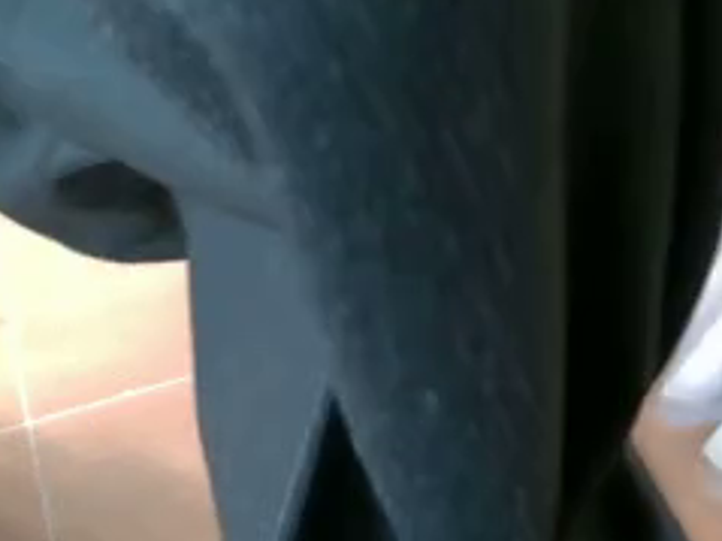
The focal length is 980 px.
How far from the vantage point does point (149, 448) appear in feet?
3.905

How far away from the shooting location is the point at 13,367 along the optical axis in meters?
1.239

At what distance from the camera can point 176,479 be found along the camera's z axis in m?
1.169

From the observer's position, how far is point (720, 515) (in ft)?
3.802

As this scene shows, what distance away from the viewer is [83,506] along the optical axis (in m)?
1.146

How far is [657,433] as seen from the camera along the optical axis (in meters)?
1.217

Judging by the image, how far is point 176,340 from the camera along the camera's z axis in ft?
4.179

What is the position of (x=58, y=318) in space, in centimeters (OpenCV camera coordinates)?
(-39.4, 6.5, 128.4)

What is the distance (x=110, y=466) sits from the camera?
117.5 cm

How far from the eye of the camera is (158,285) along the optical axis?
1.315 m
